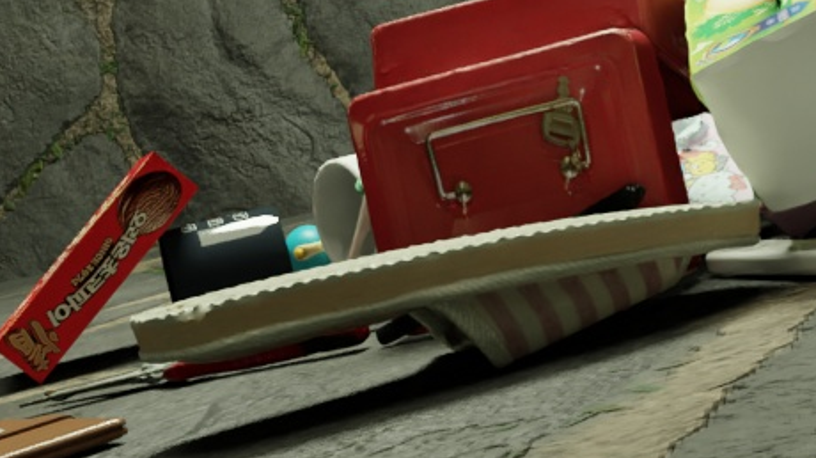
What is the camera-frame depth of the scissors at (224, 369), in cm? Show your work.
Edges: (41, 398), (364, 340)
Real span across the line of sight ~ 16.8 cm
Span in pixels = sqrt((364 - 41)**2 + (398 - 340)**2) = 328 px
Focal length ~ 1630 px
Depth = focal length * real span / span in pixels = 1630 * 16.8 / 328 = 83.5 cm
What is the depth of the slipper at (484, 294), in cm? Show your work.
Edges: (136, 350), (758, 239)
Real span across the line of sight ~ 25.5 cm
Span in pixels = sqrt((758 - 136)**2 + (350 - 239)**2) = 632 px
Depth = focal length * real span / span in pixels = 1630 * 25.5 / 632 = 65.8 cm
